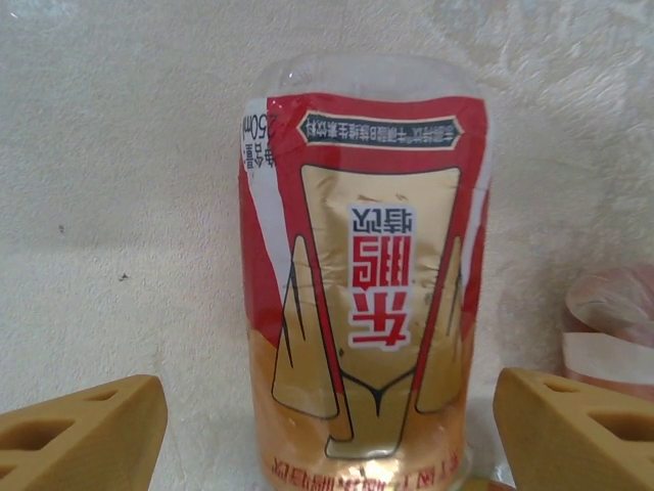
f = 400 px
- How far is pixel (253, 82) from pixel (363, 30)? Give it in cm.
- About 4.1 centimeters.
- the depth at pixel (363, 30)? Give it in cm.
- About 13.4 centimeters.
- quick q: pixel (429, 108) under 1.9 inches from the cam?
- No.
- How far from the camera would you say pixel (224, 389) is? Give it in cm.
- About 14.0 centimeters.
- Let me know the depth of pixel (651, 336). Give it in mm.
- About 96 millimeters.
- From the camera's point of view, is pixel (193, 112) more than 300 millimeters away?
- No.
